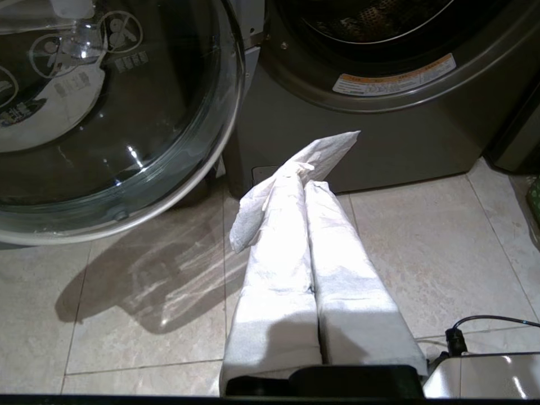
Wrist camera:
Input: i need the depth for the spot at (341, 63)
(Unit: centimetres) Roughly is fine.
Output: 70 cm
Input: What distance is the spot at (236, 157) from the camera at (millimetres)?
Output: 827 mm
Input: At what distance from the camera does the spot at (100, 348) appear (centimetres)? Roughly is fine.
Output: 78 cm
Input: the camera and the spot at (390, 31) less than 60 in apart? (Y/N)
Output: Y
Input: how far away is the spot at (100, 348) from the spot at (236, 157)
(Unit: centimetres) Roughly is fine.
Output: 51 cm
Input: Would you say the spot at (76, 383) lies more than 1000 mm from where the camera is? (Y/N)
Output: N
